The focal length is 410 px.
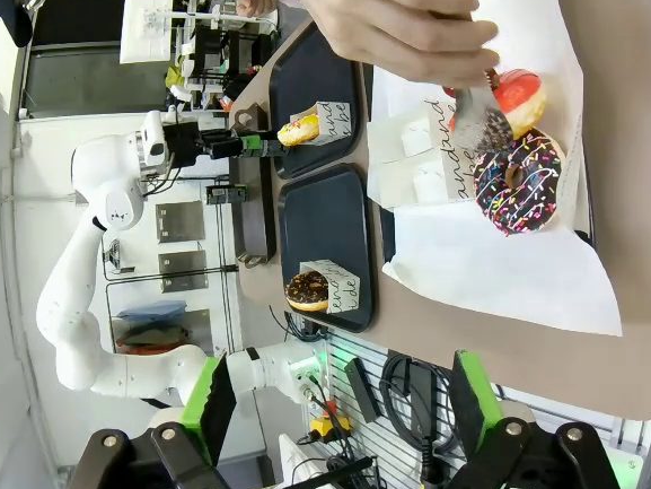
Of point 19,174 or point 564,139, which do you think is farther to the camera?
point 19,174

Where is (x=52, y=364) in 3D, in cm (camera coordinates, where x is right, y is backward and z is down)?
(-302.1, -367.2, 131.4)

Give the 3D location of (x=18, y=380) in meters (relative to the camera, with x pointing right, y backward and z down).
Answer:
(-3.087, -3.113, 1.351)

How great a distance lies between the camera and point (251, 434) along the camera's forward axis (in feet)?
15.04

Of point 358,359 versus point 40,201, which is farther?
point 40,201

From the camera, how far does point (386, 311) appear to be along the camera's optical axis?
1.878 ft

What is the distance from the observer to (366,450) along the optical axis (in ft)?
3.07

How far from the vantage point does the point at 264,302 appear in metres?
1.05

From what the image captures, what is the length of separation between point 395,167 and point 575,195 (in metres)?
0.21

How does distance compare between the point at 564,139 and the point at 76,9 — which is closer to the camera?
the point at 564,139

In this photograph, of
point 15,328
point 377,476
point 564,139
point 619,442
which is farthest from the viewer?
point 15,328

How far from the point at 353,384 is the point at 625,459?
2.190ft

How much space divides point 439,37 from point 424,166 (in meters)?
0.21

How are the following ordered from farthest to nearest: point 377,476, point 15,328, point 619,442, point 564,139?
point 15,328 → point 377,476 → point 619,442 → point 564,139

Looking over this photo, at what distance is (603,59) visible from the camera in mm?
260

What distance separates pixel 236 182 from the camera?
1166 mm

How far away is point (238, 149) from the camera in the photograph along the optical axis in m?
0.71

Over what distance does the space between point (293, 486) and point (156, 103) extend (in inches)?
171.96

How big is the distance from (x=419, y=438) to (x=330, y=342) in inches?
15.00

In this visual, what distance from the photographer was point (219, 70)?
10.163ft

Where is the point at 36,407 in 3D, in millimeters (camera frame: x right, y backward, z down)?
(-3162, -3415, 1766)

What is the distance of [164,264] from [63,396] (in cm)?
197.7

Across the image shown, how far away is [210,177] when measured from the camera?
4198 millimetres
